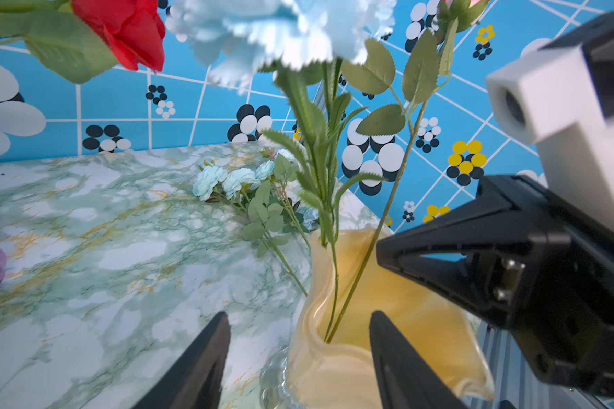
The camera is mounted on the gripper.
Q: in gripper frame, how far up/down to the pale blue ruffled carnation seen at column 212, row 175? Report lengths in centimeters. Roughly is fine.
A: down by 9
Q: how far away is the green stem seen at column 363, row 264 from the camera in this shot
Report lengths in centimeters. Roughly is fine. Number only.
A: 23
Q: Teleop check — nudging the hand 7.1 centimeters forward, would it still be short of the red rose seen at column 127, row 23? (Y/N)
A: Y
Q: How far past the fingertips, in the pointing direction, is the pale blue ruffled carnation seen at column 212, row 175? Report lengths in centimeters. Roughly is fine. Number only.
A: 37
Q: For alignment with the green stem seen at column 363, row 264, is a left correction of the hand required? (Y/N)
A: N
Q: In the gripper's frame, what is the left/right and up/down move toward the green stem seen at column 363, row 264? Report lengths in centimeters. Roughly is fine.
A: right by 7 and down by 8
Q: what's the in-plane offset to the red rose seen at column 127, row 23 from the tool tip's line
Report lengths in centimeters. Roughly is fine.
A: left by 11 and up by 11
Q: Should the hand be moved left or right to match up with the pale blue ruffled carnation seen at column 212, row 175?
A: left
